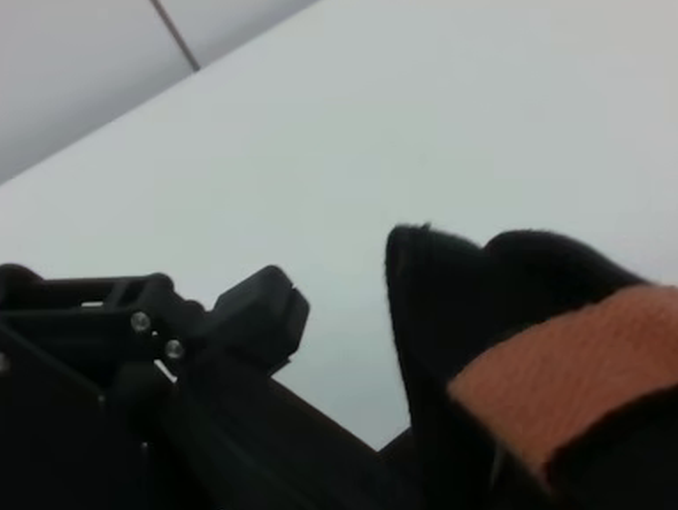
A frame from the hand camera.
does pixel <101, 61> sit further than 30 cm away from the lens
yes
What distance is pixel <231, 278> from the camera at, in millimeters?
511
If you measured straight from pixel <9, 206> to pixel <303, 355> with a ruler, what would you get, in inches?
10
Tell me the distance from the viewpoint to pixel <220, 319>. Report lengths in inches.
9
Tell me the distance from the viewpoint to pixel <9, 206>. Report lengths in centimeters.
63
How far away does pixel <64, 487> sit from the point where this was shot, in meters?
0.24
